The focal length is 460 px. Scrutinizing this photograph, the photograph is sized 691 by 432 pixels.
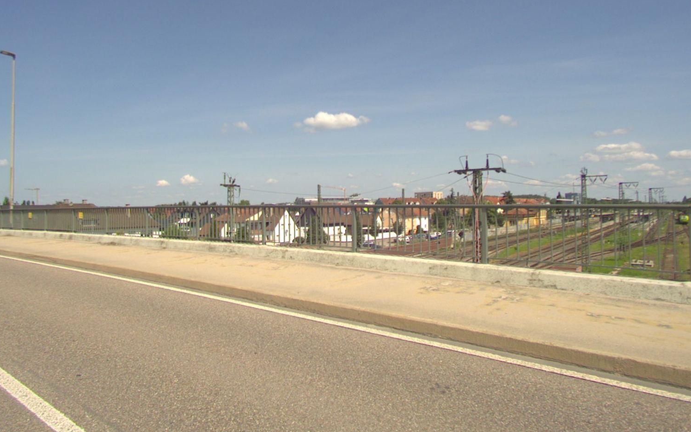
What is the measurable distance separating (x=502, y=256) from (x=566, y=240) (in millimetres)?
947

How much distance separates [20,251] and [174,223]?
16.0 ft

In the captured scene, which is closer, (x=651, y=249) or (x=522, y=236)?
(x=651, y=249)

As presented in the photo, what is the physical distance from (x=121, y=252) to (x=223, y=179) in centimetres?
2487

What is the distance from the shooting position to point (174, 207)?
12.3m

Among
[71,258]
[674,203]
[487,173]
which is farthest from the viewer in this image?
[487,173]

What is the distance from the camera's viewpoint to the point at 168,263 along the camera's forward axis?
31.3 ft

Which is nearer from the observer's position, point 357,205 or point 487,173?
point 357,205

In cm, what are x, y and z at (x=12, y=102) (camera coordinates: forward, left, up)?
(2054, 1583, 523)

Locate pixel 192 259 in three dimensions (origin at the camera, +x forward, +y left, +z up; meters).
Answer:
(10.05, 3.41, -0.94)

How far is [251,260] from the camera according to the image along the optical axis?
9.75 metres

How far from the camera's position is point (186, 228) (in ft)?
39.4

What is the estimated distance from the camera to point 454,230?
770 cm

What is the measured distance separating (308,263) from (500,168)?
60.6 feet

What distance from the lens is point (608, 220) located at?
21.1 feet

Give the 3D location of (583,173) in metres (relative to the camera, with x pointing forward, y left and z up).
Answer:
(56.75, -27.96, 4.89)

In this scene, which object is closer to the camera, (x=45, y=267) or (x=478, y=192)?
(x=45, y=267)

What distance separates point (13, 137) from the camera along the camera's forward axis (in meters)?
20.6

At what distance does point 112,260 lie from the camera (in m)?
10.1

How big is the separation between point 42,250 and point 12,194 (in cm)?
1041

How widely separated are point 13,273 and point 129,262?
242cm

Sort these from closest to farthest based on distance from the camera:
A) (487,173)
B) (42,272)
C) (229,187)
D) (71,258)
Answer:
(42,272)
(71,258)
(487,173)
(229,187)

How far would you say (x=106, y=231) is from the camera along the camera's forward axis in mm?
14650
